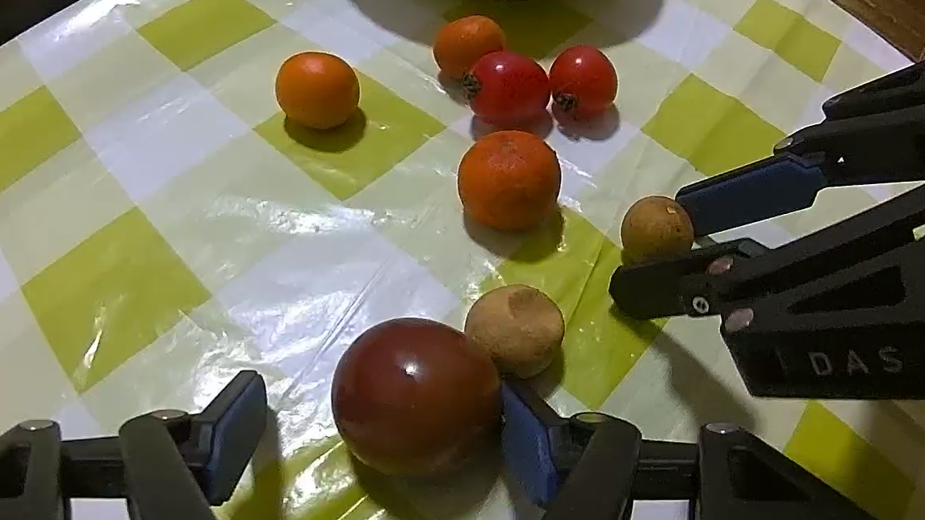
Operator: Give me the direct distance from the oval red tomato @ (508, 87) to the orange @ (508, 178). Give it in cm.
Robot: 4.9cm
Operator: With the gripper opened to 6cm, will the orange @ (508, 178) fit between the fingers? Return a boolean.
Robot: true
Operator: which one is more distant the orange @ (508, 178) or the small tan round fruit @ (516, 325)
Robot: the orange
